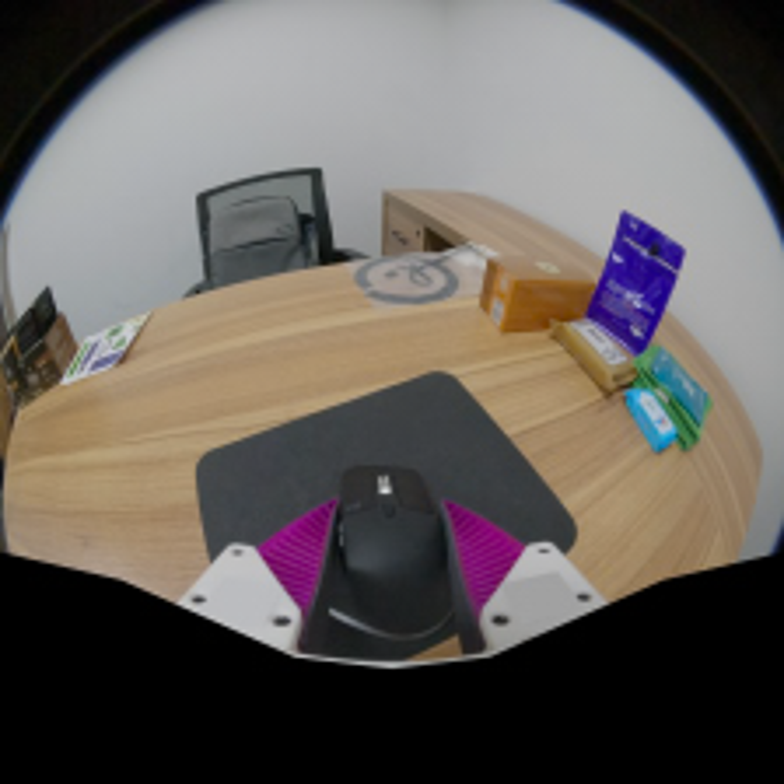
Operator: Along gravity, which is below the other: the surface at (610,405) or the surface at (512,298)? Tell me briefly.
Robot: Of the surface at (610,405) and the surface at (512,298), the surface at (610,405) is lower.
